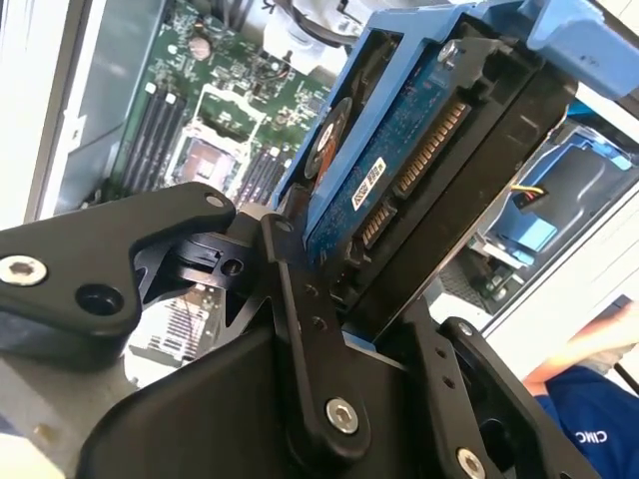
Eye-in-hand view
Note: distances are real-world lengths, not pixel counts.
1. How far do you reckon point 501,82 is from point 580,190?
34.3 cm
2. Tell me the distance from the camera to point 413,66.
10.5 cm
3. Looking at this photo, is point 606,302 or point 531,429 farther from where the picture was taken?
point 606,302
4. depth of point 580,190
35.7 cm
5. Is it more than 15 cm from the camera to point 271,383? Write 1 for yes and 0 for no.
0
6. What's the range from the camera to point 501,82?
7.9 cm
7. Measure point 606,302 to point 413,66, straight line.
66.4 cm
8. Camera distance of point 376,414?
7.7 cm
